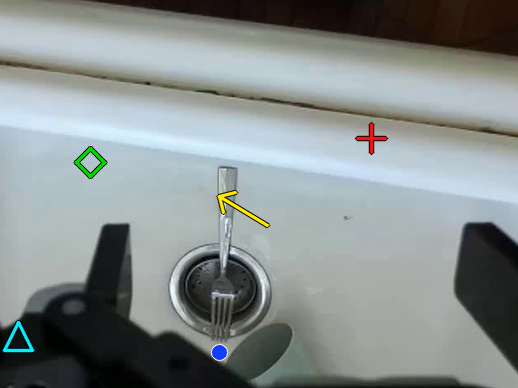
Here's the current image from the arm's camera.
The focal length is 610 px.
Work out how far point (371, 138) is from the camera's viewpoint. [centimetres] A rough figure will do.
approximately 45 cm
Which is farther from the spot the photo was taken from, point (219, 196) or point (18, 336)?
point (219, 196)
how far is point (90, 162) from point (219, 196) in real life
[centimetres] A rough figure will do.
approximately 14 cm
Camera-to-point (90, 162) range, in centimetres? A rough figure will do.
approximately 63 cm
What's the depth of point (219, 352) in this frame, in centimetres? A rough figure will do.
approximately 69 cm
